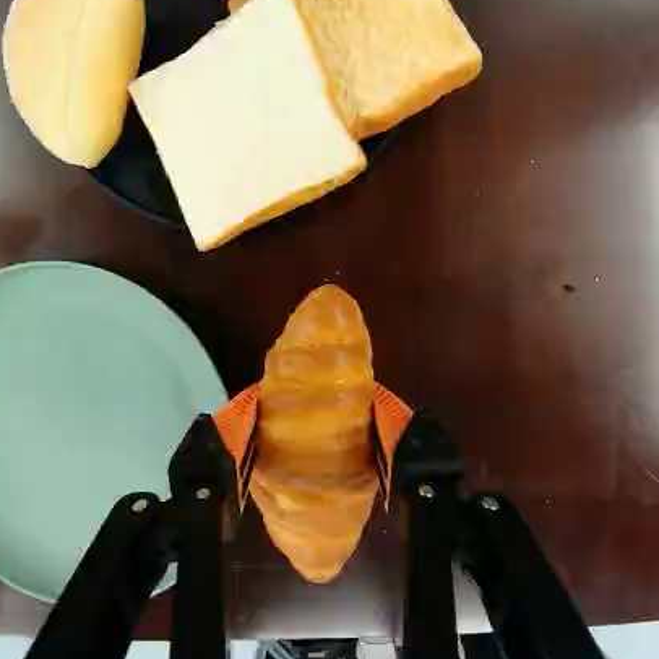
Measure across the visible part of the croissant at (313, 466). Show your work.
Real size ≈ 13.6 cm
Opposite edges: (313, 292), (313, 581)
Apparent size = 581 − 292 = 289 px
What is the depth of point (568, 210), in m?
0.241
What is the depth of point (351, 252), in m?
0.259
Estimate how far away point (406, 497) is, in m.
0.125
